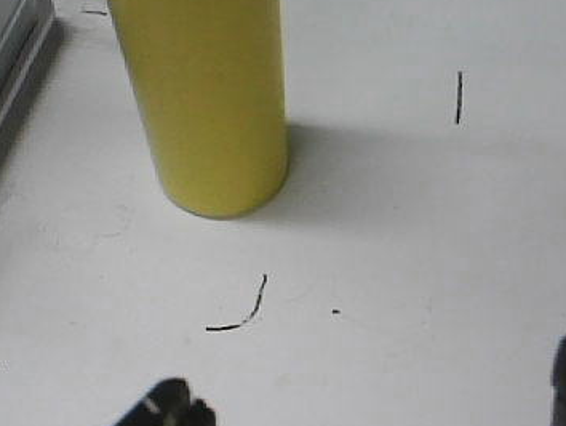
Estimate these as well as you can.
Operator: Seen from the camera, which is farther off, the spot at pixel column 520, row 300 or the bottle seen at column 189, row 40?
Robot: the spot at pixel column 520, row 300
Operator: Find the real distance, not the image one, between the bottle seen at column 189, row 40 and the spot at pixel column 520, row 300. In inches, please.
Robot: 7.2 in
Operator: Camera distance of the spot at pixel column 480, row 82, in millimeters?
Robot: 424 mm
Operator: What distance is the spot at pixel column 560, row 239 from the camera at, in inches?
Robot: 14.4 in
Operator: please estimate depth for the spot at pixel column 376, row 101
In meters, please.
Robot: 0.418 m
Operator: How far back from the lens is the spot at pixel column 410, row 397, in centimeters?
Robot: 32.5 cm
